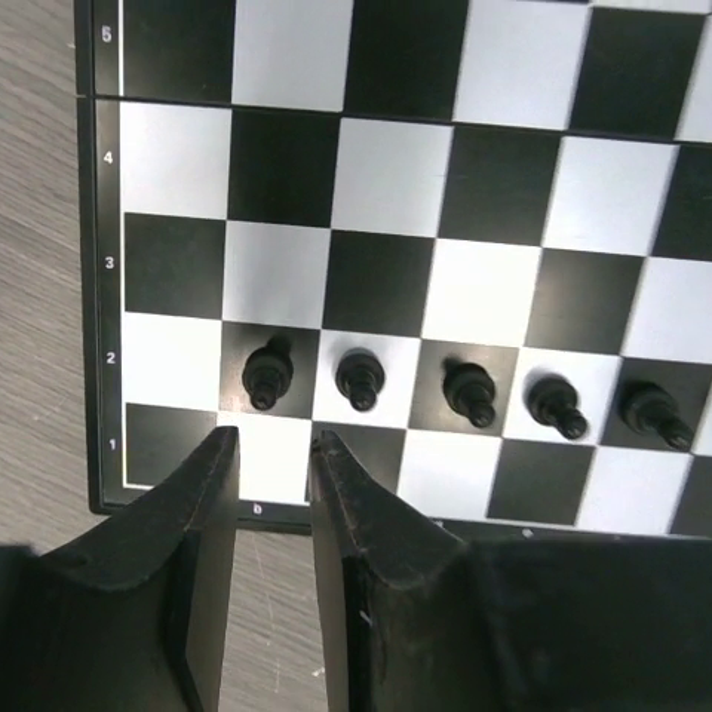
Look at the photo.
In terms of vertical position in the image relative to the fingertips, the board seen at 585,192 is further up.
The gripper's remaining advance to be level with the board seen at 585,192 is 0.074 metres.
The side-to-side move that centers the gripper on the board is 0.091 metres to the right.
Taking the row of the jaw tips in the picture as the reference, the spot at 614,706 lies below it.
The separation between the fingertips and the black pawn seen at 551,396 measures 0.099 metres.
